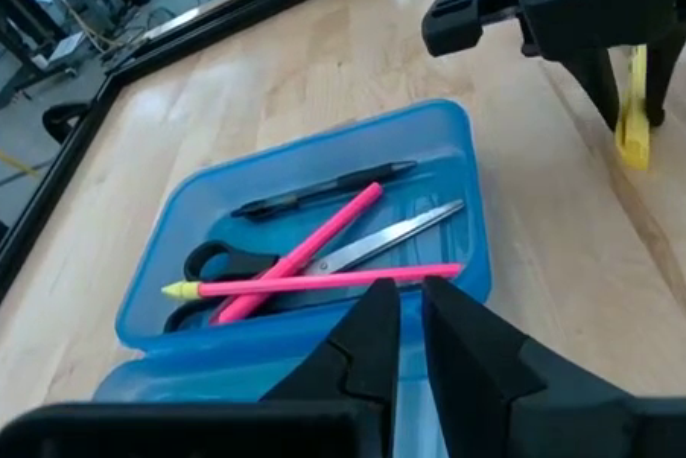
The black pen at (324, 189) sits 33.4 centimetres from the camera.
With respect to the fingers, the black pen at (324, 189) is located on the left.
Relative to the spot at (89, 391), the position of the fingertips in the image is higher.
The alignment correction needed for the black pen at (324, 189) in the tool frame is 3.4 centimetres to the left and 4.8 centimetres down.
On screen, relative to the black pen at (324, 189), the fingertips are lower.
